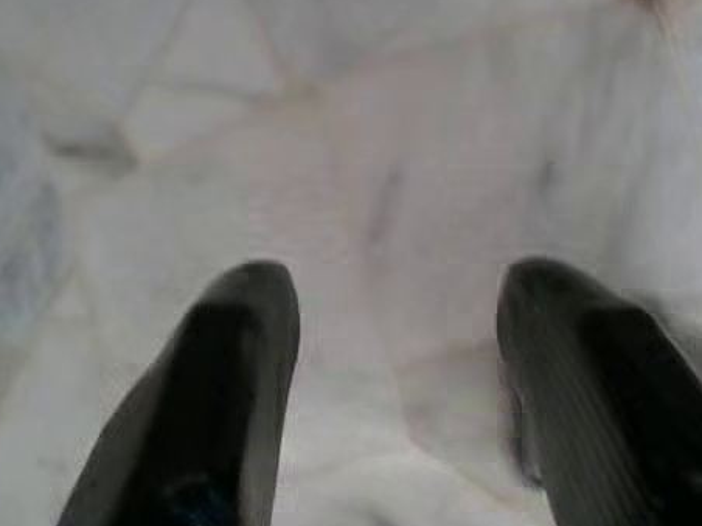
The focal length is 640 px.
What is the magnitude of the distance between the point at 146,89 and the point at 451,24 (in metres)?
0.367

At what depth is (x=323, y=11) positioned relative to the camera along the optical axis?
0.688 metres

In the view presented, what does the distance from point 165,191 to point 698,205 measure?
0.572 metres

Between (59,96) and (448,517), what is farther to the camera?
(59,96)

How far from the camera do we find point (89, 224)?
2.429 ft

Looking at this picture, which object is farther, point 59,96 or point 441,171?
point 59,96

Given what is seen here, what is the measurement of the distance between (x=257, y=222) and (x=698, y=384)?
0.651 metres

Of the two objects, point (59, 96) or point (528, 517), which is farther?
point (59, 96)

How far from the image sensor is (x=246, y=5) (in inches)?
28.15

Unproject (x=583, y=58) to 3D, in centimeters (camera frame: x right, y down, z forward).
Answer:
(24.3, -21.5, 64.8)

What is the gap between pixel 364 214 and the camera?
68.1 cm

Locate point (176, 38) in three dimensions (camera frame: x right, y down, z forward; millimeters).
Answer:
(-210, -272, 747)

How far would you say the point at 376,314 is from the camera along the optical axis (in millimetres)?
680

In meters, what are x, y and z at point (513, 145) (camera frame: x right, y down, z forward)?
(0.172, -0.125, 0.659)

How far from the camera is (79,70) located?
31.24 inches

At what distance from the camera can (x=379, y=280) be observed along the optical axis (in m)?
0.679

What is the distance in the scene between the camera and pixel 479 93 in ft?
2.177

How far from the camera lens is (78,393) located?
0.746 meters

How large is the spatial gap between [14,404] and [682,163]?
814 mm

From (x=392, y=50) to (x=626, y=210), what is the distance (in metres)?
0.299

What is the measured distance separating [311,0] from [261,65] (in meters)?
0.091
